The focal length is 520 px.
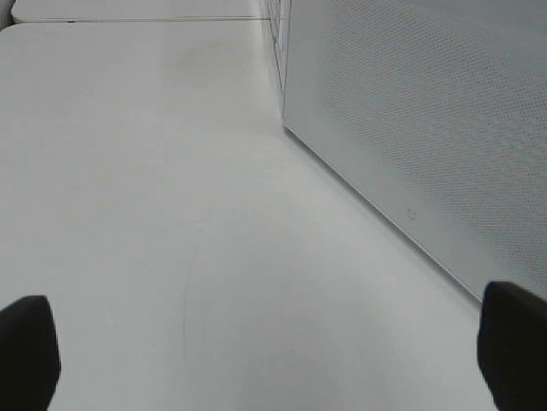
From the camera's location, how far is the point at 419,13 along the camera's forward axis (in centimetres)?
33.9

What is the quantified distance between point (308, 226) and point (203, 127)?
170mm

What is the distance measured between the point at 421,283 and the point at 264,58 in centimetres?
34.5

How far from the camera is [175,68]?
622mm

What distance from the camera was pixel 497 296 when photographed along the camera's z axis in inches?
4.47

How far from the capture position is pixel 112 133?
544 mm

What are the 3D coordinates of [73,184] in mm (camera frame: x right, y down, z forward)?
(-192, -20, 497)

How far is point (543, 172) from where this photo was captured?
0.320m

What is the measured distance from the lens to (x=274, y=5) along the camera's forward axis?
61.0 cm

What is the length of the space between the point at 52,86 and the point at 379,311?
438mm

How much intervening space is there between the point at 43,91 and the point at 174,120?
0.524ft

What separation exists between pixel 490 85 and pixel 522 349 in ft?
0.830

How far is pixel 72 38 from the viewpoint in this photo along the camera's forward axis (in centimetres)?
65.5

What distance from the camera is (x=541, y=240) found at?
13.54 inches

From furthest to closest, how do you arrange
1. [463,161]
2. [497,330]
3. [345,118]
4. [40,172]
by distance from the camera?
[40,172] > [345,118] > [463,161] > [497,330]

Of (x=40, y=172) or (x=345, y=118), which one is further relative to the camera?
(x=40, y=172)

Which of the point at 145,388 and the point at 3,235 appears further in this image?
the point at 3,235

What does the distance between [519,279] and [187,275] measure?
0.825 feet

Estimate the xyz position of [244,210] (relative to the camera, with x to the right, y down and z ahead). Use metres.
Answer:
(-0.027, 0.005, 0.483)

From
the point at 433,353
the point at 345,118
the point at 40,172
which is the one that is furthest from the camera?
the point at 40,172

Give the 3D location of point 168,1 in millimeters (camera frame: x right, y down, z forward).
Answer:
(-147, -285, 719)

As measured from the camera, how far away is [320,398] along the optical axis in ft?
1.230
